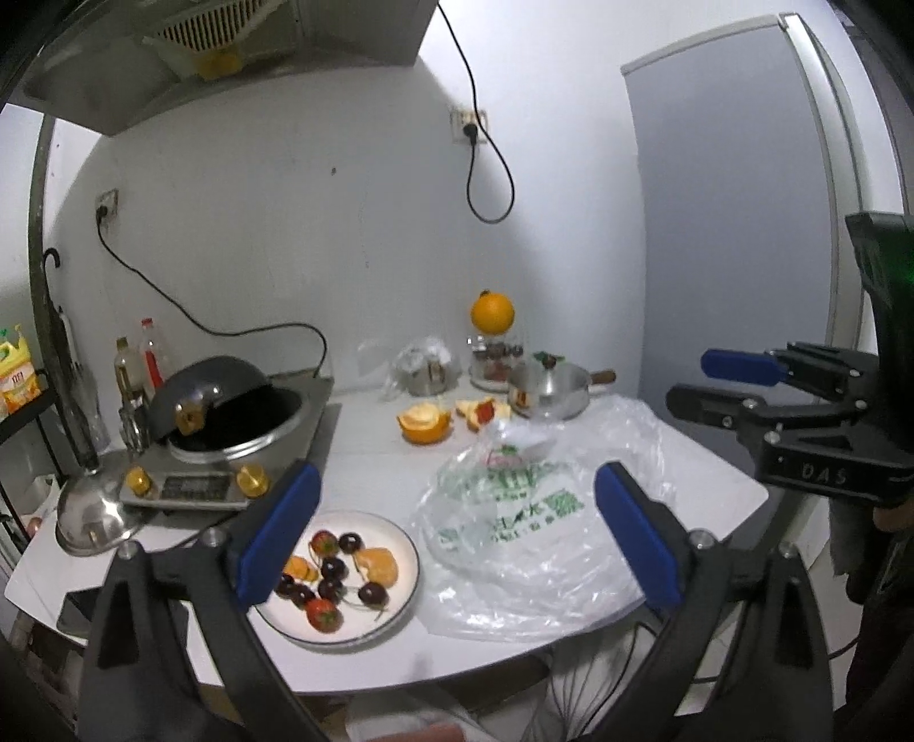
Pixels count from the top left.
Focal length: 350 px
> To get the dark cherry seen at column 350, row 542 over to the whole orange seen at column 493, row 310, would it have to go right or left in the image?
Right
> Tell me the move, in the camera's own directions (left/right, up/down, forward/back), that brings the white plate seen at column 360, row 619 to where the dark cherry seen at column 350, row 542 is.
Left by 2.6 cm / up by 4.5 cm / forward by 8.1 cm
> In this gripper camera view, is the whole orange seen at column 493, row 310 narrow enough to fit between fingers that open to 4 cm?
No
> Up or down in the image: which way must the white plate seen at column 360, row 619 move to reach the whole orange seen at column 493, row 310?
Up
